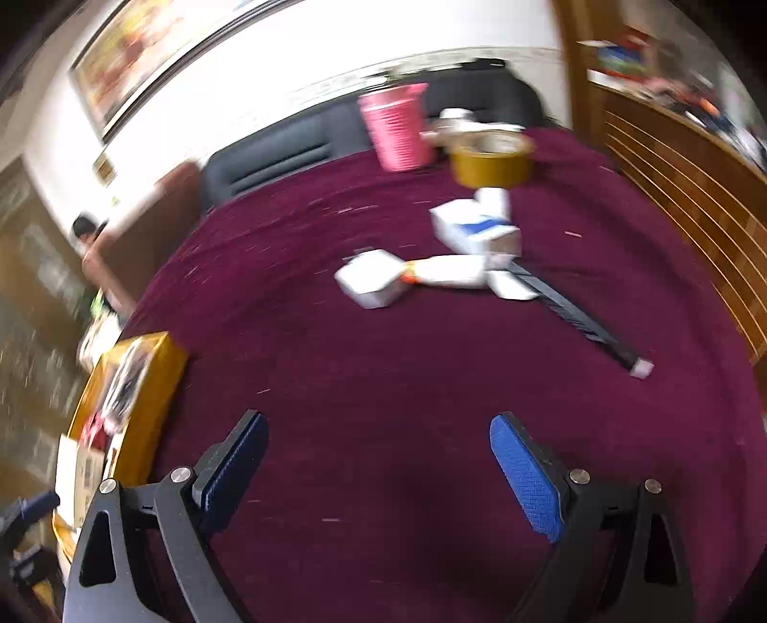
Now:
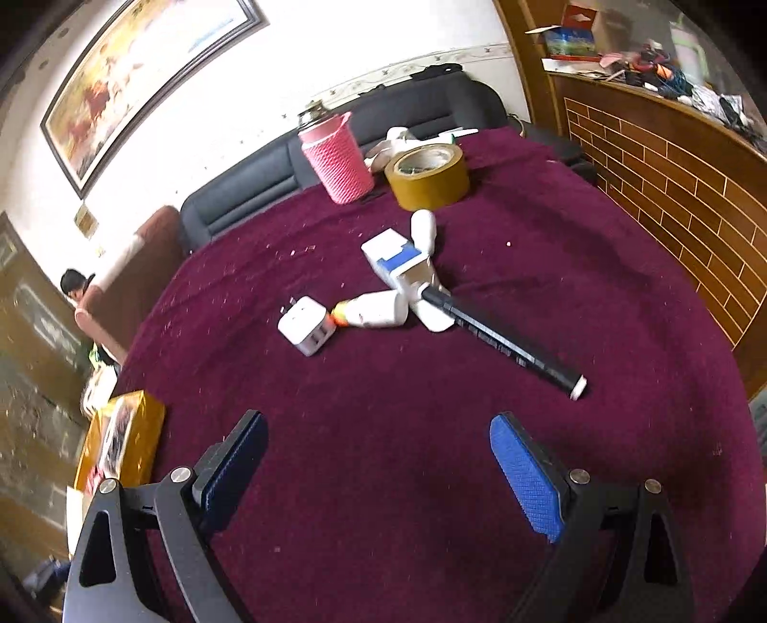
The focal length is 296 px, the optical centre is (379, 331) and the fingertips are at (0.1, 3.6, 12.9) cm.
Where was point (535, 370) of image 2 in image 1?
[603, 346]
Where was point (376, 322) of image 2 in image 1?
[456, 282]
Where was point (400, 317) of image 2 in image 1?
[480, 280]
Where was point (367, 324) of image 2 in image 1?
[440, 283]
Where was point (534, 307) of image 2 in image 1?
[599, 294]
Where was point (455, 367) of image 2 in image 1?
[528, 337]
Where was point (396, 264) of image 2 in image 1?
[479, 230]
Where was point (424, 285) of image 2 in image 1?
[511, 255]
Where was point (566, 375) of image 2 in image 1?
[631, 354]
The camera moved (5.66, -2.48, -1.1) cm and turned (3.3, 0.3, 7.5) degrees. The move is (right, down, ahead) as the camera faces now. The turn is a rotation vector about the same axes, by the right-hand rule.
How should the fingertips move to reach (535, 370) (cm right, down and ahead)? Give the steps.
In image 1: (603, 346)
Lens distortion: too large to triangulate
Depth by eye ~ 17.0 cm
Right of the camera ~ 10.0 cm
Down from the camera ~ 2.5 cm
From the fingertips = (right, down, depth) - fingertips = (10.0, 2.5, 17.0) - (0.1, 3.6, 12.9) = (9.9, -1.1, 4.1) cm
Between the fingers? no
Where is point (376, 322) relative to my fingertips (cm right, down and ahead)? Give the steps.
In image 1: (456, 282)
Lens distortion: small
Corrected for the turn = (456, 282) rotated by (-3.3, -0.3, -7.5) degrees = (448, 290)
Disparity in x = 448 - 376 = 72 px
Pixels from centre = 448 - 379 = 69 px
Depth = (focal length * move right - pixels from centre * move ahead) / disparity = (296 * 5.66 - 69 * (-1.1)) / 72 = (1675.36 - (-75.9)) / 72 = 1751.26 / 72 = 24.3 cm
Right of the camera = (x - centre x) * depth / focal length = (376 - 379) * 24.3 / 296 = -0.2 cm
Down from the camera = (y - centre y) * depth / focal length = (322 - 331) * 24.3 / 296 = -0.7 cm
From the fingertips = (right, down, depth) - fingertips = (-0.2, -0.7, 24.3) - (0.1, 3.6, 12.9) = (-0.3, -4.3, 11.4) cm
Between the fingers? no
